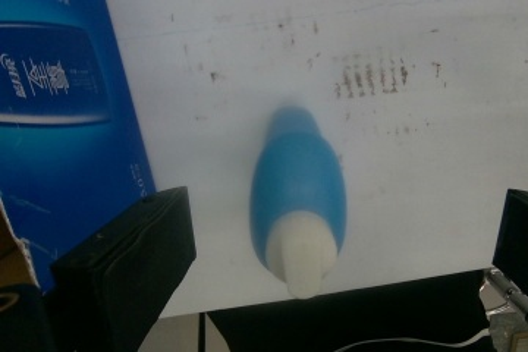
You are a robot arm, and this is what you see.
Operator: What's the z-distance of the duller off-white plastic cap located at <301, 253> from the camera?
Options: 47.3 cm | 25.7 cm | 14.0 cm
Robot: 14.0 cm
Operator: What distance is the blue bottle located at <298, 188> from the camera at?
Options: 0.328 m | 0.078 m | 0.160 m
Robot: 0.160 m
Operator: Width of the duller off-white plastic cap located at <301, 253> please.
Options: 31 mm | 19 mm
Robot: 31 mm
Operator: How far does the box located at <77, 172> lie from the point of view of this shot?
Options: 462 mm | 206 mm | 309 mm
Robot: 206 mm
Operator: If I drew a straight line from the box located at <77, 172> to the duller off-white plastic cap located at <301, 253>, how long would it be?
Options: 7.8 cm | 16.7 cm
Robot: 16.7 cm
